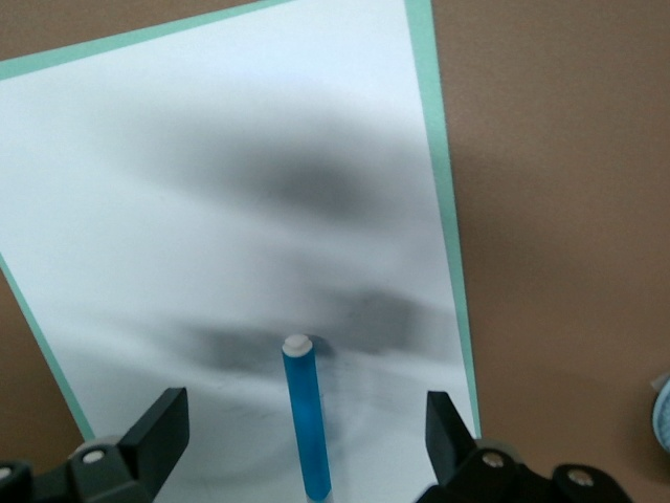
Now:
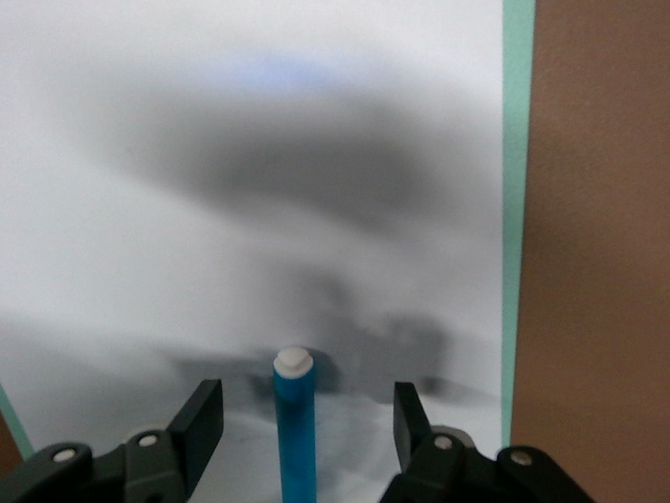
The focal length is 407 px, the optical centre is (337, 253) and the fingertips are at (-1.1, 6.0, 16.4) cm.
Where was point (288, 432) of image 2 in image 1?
[298, 402]
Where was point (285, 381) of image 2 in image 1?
[291, 359]
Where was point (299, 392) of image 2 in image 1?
[303, 366]
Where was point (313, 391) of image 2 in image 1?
[314, 365]
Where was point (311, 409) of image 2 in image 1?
[315, 379]
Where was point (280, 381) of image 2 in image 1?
[287, 359]
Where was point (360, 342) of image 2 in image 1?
[347, 319]
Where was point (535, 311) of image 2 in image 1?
[478, 287]
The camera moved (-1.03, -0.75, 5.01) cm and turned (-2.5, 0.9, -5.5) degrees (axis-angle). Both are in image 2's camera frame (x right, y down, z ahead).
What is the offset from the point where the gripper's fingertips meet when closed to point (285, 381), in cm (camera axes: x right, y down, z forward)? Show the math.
Same point in image 1: (291, 359)
Lens distortion: small
Corrected for the turn = (291, 359) rotated by (2.5, -0.9, 5.5) degrees = (276, 335)
Parallax in y = 335 - 381 = -46 px
Pixels from centre = 335 - 253 = 82 px
Depth = (focal length * move down - pixels from centre * move ahead) / parallax = (407 * (-0.75) - 82 * 5.01) / (-46) = (-305.25 - 410.82) / (-46) = -716.07 / (-46) = 15.6 cm
Right of the camera = (x - centre x) * depth / focal length = (285 - 337) * 15.6 / 407 = -2.0 cm
Down from the camera = (y - centre y) * depth / focal length = (381 - 253) * 15.6 / 407 = 4.9 cm
From the fingertips = (right, down, depth) - fingertips = (-2.0, 4.9, 15.6) - (-1.1, 6.0, 16.4) = (-0.9, -1.1, -0.8) cm
Between the fingers? maybe
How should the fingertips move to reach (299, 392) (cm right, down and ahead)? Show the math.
Same point in image 1: (303, 366)
Lens distortion: small
Corrected for the turn = (303, 366) rotated by (2.5, -0.9, 5.5) degrees = (287, 343)
Parallax in y = 343 - 392 = -49 px
Pixels from centre = 343 - 253 = 90 px
Depth = (focal length * move down - pixels from centre * move ahead) / parallax = (407 * (-0.75) - 90 * 5.01) / (-49) = (-305.25 - 450.9) / (-49) = -756.15 / (-49) = 15.4 cm
Right of the camera = (x - centre x) * depth / focal length = (299 - 337) * 15.4 / 407 = -1.4 cm
Down from the camera = (y - centre y) * depth / focal length = (392 - 253) * 15.4 / 407 = 5.3 cm
From the fingertips = (right, down, depth) - fingertips = (-1.4, 5.3, 15.4) - (-1.1, 6.0, 16.4) = (-0.3, -0.7, -1.0) cm
Between the fingers? yes
